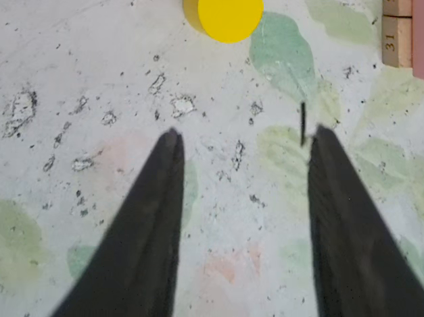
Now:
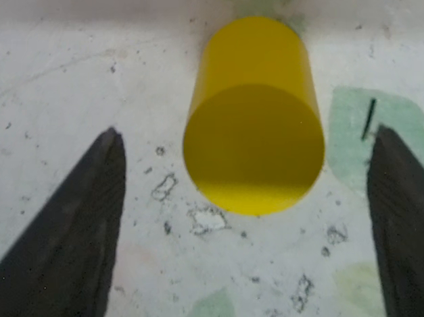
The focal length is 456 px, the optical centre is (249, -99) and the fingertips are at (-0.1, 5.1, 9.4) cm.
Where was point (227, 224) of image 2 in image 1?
[194, 107]
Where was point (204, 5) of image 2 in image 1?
out of view
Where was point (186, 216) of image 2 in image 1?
[169, 104]
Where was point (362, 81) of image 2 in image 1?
[267, 7]
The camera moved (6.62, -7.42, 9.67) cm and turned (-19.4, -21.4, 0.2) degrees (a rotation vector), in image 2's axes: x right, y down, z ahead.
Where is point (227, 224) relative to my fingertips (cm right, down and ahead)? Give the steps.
Same point in image 1: (194, 107)
Lens distortion: small
With the camera's turn undone = (194, 107) rotated by (19.4, 21.4, -0.2) degrees = (366, -59)
Disparity in y = -59 - 224 = -283 px
Pixels from centre = -59 - (-99) = 40 px
Depth = (focal length * move down - pixels from centre * move ahead) / disparity = (456 * (-7.42) - 40 * 9.67) / (-283) = (-3383.52 - 386.8) / (-283) = -3770.32 / (-283) = 13.3 cm
Right of the camera: about -0.6 cm
Down from the camera: about 8.9 cm
From the fingertips = (right, down, depth) - fingertips = (-0.6, 8.9, 13.3) - (-0.1, 5.1, 9.4) = (-0.5, 3.8, 3.9) cm
Between the fingers? no
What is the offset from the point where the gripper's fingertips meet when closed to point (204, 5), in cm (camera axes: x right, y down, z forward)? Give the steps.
Same point in image 1: out of view, so can't triangulate
Depth by eye: about 12.2 cm
Right of the camera: about -1.2 cm
Down from the camera: about 2.6 cm
From the fingertips = (right, down, depth) - fingertips = (-1.2, 2.6, 12.2) - (-0.1, 5.1, 9.4) = (-1.1, -2.5, 2.8) cm
Between the fingers? no
